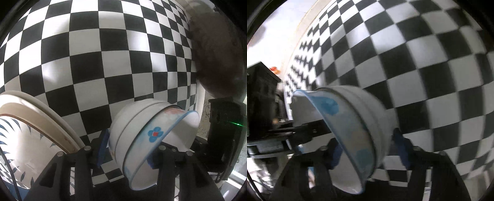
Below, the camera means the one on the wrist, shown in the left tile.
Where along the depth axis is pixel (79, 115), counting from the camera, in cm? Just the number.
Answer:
13.2
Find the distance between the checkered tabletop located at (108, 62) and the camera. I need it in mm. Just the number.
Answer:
132
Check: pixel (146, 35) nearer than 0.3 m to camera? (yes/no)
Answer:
yes
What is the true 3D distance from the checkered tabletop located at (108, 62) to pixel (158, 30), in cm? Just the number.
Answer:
14.4
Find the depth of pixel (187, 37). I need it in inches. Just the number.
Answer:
8.1
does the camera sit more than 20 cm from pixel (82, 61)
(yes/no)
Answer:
no
